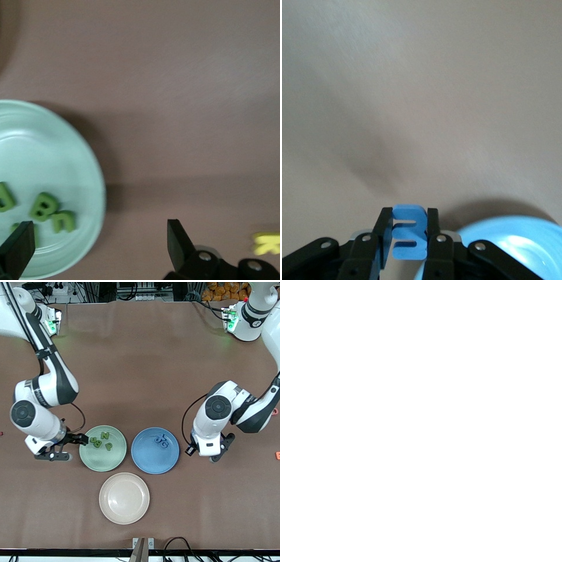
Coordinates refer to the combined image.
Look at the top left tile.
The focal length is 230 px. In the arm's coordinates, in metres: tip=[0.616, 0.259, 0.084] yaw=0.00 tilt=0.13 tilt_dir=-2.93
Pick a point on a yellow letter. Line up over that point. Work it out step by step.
Yellow letter: pixel (272, 241)
Where the gripper would land: (115, 183)
Error right in the picture: about 0.166 m
Error up in the picture: about -0.057 m
Picture right, in the arm's axes = (cos(yaw), sin(yaw)) = (cos(0.00), sin(0.00)) = (1.000, 0.000)
Picture up, in the arm's axes = (-sin(yaw), cos(yaw)) = (0.000, 1.000)
Move = error right * picture right + error up * picture up = 0.166 * (1.000, 0.000) + (-0.057) * (0.000, 1.000) = (0.166, -0.057) m
Target = tip + move = (0.616, 0.259) + (0.166, -0.057) = (0.782, 0.202) m
Distance to move = sqrt(0.166^2 + (-0.057)^2) = 0.176 m
Lined up to begin with (within 0.02 m)? 0.176 >= 0.02, so no
